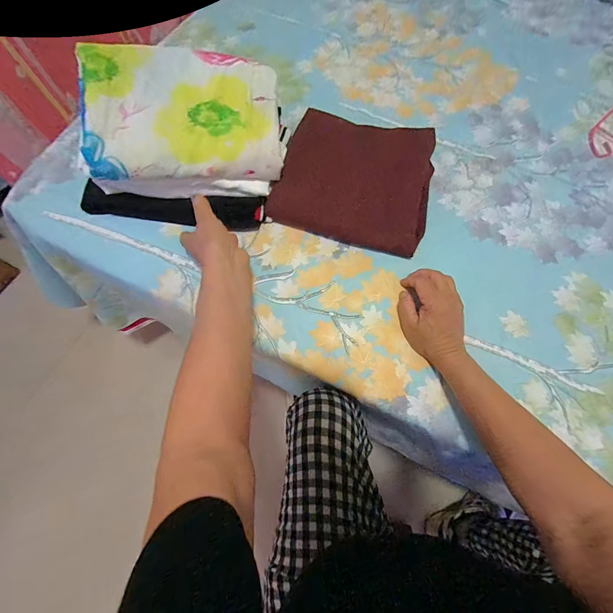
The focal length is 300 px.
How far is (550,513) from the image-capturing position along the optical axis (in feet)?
0.869

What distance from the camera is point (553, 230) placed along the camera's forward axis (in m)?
0.490

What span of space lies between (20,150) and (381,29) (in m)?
1.026

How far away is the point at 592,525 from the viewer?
245mm

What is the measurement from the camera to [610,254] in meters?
0.476

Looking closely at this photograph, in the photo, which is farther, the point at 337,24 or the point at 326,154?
the point at 337,24

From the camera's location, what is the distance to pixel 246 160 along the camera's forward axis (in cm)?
40.5

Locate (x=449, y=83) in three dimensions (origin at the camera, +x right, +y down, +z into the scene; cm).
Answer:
(29.3, -45.4, 60.3)

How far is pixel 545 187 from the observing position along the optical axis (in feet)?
1.683

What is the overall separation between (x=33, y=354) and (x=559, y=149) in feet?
5.350

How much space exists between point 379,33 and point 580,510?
85.4cm

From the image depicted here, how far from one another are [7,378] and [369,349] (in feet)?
4.195

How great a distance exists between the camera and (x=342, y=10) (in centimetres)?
67.1

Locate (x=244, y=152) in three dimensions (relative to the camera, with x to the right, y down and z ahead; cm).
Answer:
(-8.5, -20.8, 40.1)

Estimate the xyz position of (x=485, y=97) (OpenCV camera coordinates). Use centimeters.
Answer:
(35.9, -42.0, 59.3)

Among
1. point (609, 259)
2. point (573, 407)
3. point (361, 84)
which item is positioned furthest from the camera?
point (361, 84)

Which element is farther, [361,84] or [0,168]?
[0,168]

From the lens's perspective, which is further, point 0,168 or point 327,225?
point 0,168

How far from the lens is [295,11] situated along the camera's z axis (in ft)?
2.155

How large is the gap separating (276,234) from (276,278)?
2.98 inches

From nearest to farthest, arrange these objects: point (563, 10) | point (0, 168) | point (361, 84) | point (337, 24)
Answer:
point (361, 84), point (337, 24), point (563, 10), point (0, 168)

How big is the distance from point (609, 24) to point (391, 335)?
0.972m

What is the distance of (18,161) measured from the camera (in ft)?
2.847
